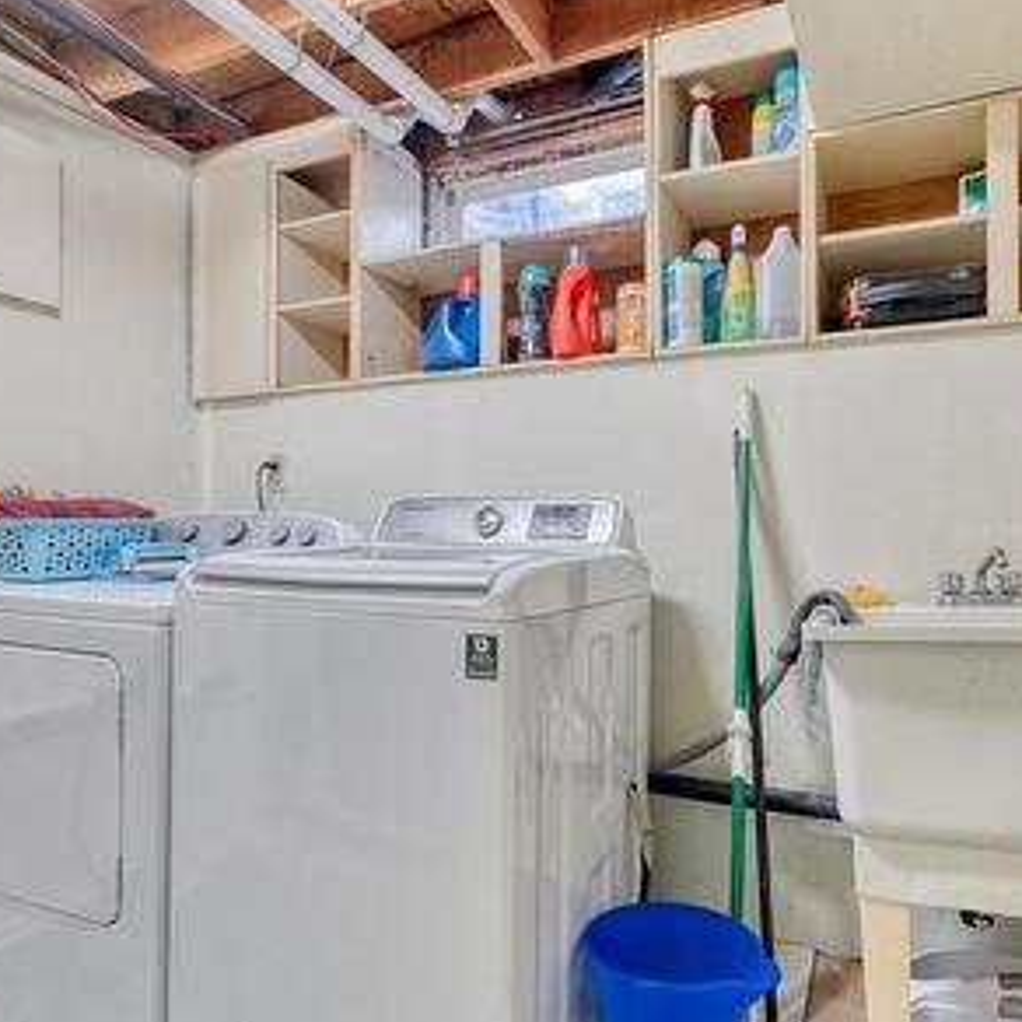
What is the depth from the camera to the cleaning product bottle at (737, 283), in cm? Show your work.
Opposite edges: (737, 224), (737, 341)
True size parallel to the image plane ≈ 31.0 cm
Apparent size = 341 - 224 = 117 px
Focal length ≈ 750 px
Distance from the camera = focal length * true size / apparent size = 750 * 31.0 / 117 = 198.7 cm
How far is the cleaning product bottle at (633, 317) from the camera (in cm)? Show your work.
Opposite edges: (631, 281), (631, 352)
True size parallel to the image plane ≈ 20.0 cm
Apparent size = 352 - 281 = 71 px
Distance from the camera = focal length * true size / apparent size = 750 * 20.0 / 71 = 211.3 cm
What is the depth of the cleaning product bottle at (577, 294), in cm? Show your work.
Opposite edges: (574, 243), (573, 359)
True size parallel to the image plane ≈ 33.4 cm
Apparent size = sqrt((574 - 573)^2 + (359 - 243)^2) = 116 px
Distance from the camera = focal length * true size / apparent size = 750 * 33.4 / 116 = 215.9 cm
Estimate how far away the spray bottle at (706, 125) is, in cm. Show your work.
Opposite edges: (696, 84), (706, 167)
True size parallel to the image plane ≈ 22.7 cm
Apparent size = sqrt((706 - 696)^2 + (167 - 84)^2) = 84 px
Distance from the camera = focal length * true size / apparent size = 750 * 22.7 / 84 = 202.7 cm
